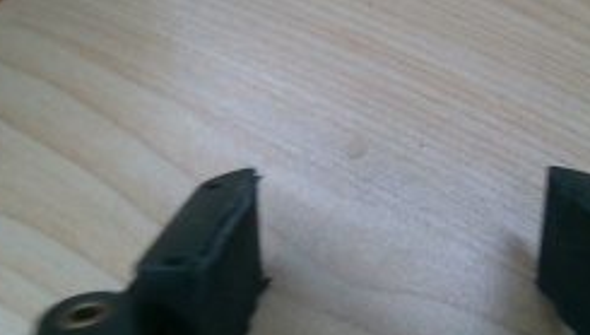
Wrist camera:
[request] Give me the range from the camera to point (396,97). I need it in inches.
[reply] 5.0 in
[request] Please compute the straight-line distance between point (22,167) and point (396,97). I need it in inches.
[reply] 3.5 in
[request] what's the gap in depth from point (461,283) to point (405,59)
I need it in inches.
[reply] 1.2 in
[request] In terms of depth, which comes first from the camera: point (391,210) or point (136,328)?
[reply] Point (136,328)
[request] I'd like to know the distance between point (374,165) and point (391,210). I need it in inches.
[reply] 0.5 in
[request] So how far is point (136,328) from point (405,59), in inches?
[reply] 3.8 in
